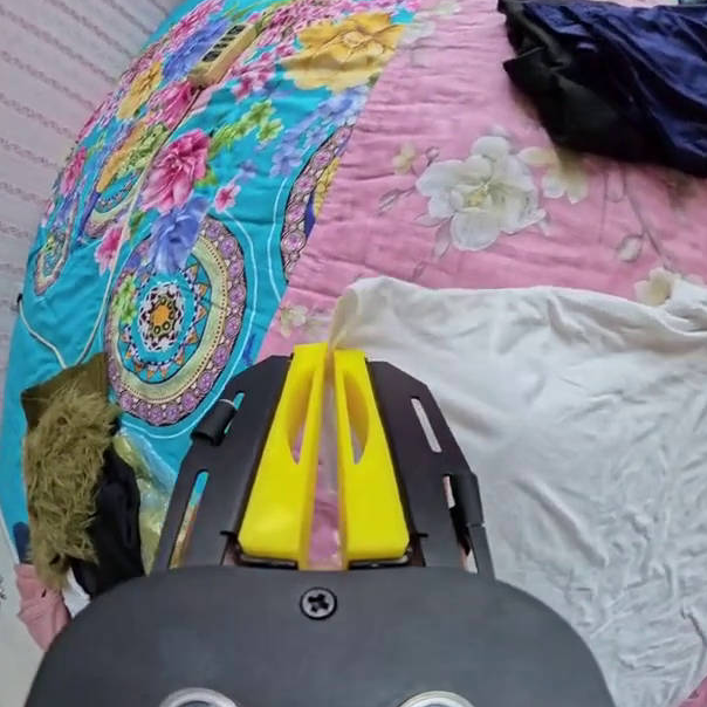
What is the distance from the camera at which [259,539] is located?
6.1 centimetres

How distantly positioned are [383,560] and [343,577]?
0.046 feet

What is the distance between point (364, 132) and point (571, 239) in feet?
0.710

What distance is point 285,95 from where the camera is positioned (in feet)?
1.083

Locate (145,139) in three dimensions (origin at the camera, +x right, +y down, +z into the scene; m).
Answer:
(-0.366, -0.382, 0.439)

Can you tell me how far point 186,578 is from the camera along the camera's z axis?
46 mm

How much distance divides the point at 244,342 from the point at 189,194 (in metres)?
0.234

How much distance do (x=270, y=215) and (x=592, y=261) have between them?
0.296 metres

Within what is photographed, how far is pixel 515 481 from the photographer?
0.199 metres

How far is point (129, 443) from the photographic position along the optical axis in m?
0.331

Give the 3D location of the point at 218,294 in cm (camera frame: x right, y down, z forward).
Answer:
(-14.3, -6.3, 32.7)

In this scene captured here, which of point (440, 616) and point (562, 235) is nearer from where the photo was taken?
point (440, 616)

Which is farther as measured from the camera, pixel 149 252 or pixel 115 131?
pixel 115 131

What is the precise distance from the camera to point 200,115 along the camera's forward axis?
0.387m

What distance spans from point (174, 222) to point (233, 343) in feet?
0.673

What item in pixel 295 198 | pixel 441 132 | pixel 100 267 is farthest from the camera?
pixel 100 267

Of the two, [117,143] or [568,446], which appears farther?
[117,143]

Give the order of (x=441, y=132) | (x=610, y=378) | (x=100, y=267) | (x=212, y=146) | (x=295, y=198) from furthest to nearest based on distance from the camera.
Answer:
1. (x=100, y=267)
2. (x=212, y=146)
3. (x=295, y=198)
4. (x=441, y=132)
5. (x=610, y=378)

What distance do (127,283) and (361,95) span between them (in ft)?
1.269

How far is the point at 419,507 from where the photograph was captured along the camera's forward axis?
0.069 meters

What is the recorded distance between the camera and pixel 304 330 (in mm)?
281

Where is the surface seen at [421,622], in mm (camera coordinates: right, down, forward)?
(12, 45, 44)

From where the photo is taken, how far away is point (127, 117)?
49.8 centimetres
